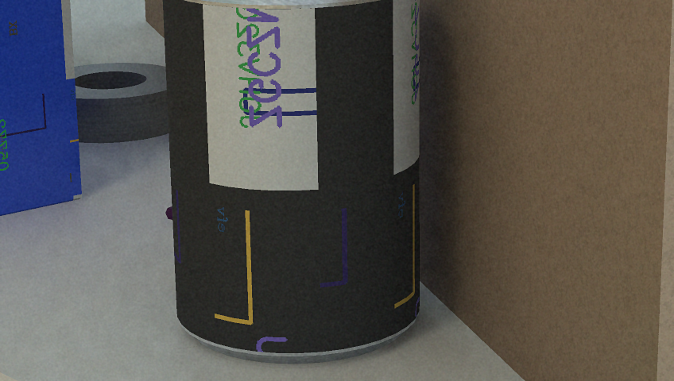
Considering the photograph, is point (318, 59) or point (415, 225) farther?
point (415, 225)

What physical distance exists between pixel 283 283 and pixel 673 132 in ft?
0.462

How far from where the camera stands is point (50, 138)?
654 millimetres

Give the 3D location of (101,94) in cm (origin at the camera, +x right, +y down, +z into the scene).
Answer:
(-9.8, -4.0, 74.4)

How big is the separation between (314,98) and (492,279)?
78 millimetres

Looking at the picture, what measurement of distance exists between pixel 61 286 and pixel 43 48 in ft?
0.348

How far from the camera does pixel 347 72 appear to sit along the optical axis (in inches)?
19.20

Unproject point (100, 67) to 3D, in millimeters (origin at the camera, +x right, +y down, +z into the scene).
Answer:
(-105, -55, 791)

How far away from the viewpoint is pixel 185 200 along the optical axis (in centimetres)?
51.3

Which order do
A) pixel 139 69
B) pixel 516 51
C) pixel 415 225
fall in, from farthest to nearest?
pixel 139 69
pixel 415 225
pixel 516 51

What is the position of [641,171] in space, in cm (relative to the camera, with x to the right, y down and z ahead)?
(7.1, -0.4, 41.6)

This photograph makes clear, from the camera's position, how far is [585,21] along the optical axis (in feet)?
1.435

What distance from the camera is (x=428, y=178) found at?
0.559 metres

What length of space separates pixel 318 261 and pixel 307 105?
0.150ft

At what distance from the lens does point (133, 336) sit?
536 millimetres

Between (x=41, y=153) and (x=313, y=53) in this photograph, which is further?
(x=41, y=153)

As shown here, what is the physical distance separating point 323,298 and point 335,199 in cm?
2.9

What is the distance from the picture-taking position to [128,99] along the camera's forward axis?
73.8 cm

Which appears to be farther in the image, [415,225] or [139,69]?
[139,69]

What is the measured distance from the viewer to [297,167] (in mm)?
492

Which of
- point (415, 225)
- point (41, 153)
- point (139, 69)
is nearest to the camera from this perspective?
point (415, 225)

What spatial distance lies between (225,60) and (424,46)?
0.086 m

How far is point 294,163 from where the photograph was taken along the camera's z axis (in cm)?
49.2
